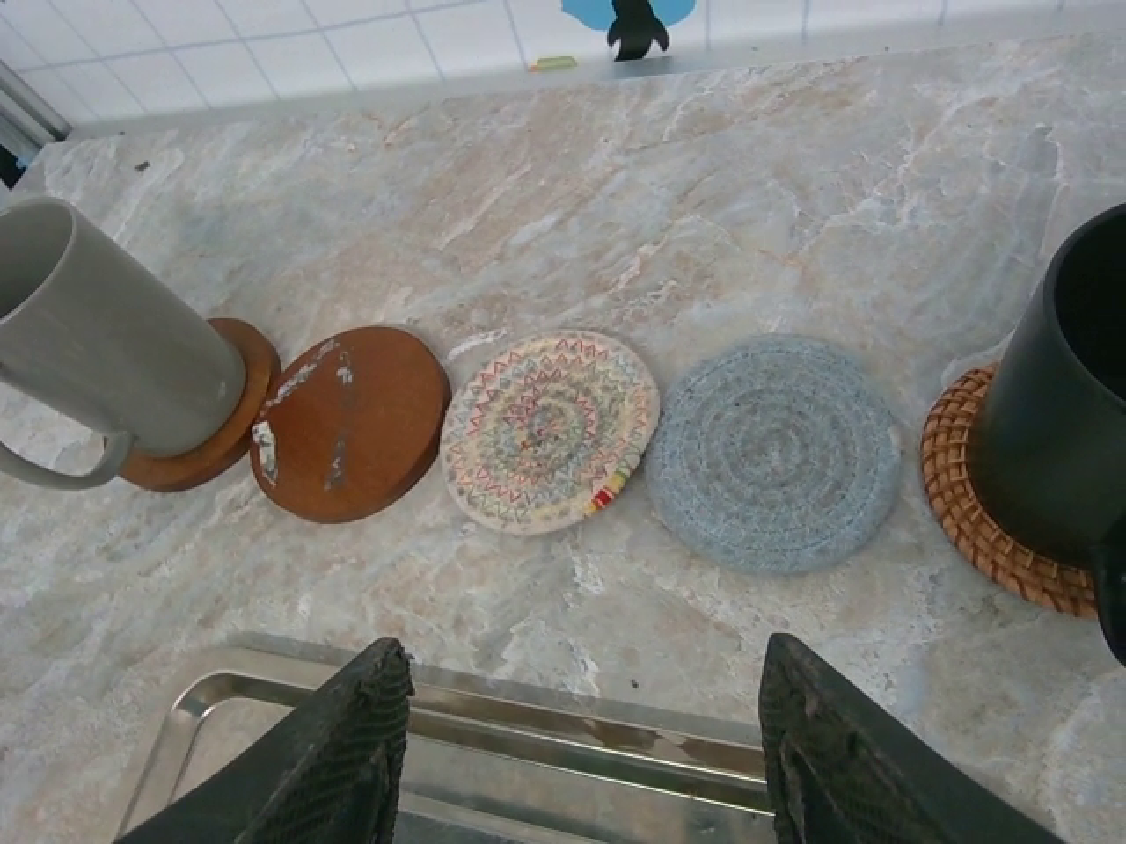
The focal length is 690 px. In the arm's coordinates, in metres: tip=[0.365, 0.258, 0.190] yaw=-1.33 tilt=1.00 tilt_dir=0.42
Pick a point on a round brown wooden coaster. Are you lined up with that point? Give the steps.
Round brown wooden coaster: pixel (347, 424)
Going straight down, the gripper lands at: (715, 757)
Error right in the image ≈ -0.167 m
Error up in the image ≈ 0.154 m
Image right, in the arm's axes = (cos(yaw), sin(yaw)) = (cos(-1.33), sin(-1.33)) = (0.238, -0.971)
Image up, in the arm's axes = (-sin(yaw), cos(yaw)) = (0.971, 0.238)
Move = error right × image right + error up × image up = -0.167 × (0.238, -0.971) + 0.154 × (0.971, 0.238) = (0.110, 0.199) m
Target = tip + move = (0.365, 0.258) + (0.110, 0.199) = (0.475, 0.457) m
Length of the move = √(0.110² + 0.199²) = 0.227 m
Lined up (within 0.02 m)? 0.227 ≥ 0.02, so no
